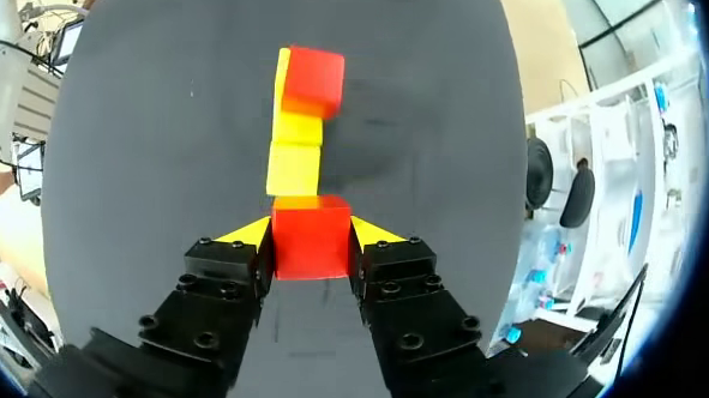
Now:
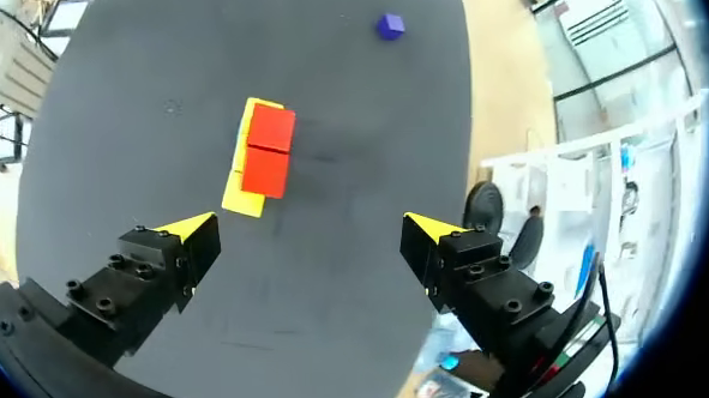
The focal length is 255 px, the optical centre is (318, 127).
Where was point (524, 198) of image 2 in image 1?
[570, 152]
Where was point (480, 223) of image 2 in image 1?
[532, 183]
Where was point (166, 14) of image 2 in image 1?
[172, 1]
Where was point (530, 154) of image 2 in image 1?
[568, 105]
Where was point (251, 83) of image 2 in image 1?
[279, 50]
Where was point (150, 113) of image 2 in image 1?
[170, 104]
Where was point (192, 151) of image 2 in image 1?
[224, 137]
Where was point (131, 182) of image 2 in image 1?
[158, 185]
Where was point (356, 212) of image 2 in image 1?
[422, 178]
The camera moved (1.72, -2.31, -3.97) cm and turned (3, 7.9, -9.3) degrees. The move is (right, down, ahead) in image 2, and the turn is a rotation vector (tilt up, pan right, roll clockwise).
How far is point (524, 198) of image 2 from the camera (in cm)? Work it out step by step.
Same point in image 1: (570, 152)
Lens distortion: too large to triangulate
Depth ≈ 100.4 cm
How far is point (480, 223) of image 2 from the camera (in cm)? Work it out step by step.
Same point in image 1: (532, 183)
Lens distortion: too large to triangulate
Depth ≈ 88.7 cm
